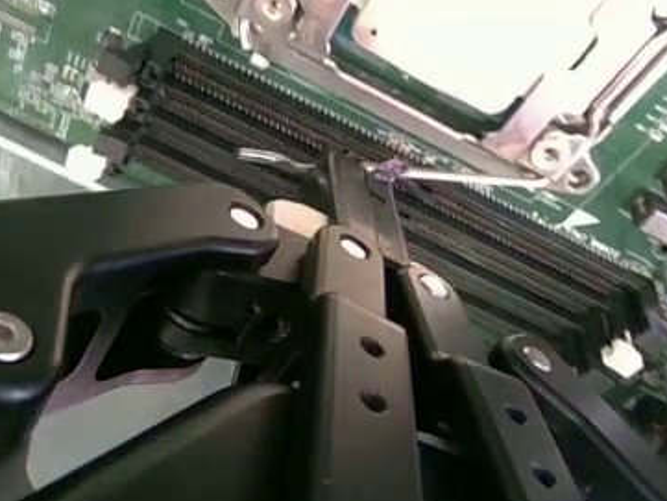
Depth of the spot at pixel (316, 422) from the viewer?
The depth is 8 cm.

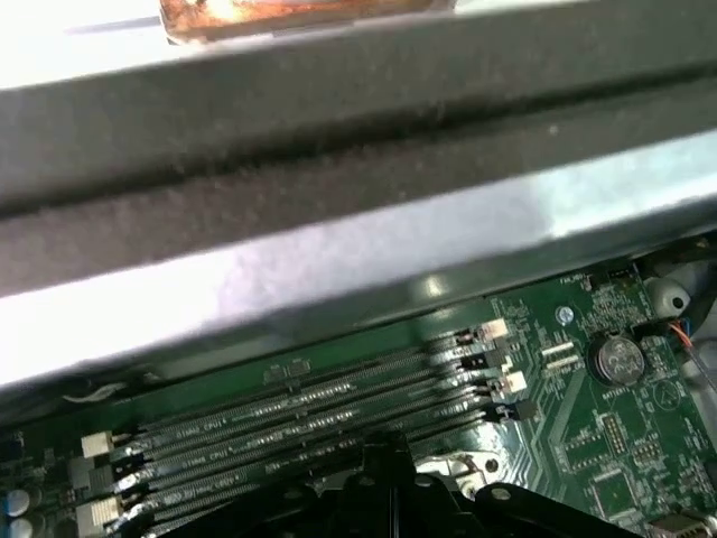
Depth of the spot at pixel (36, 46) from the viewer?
The depth is 21 cm.

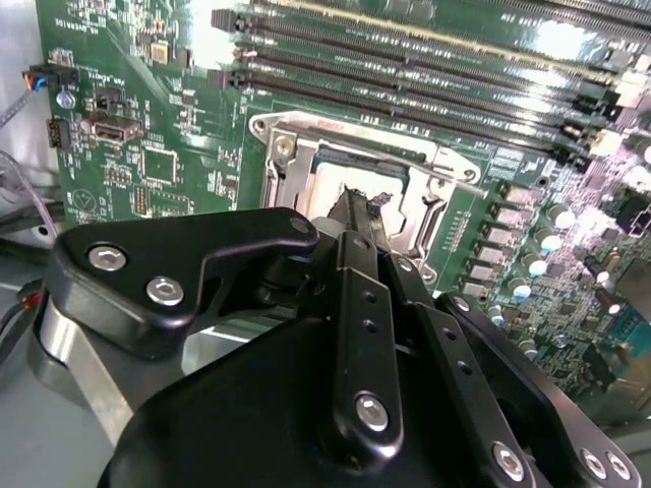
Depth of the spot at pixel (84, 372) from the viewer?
The depth is 7 cm.

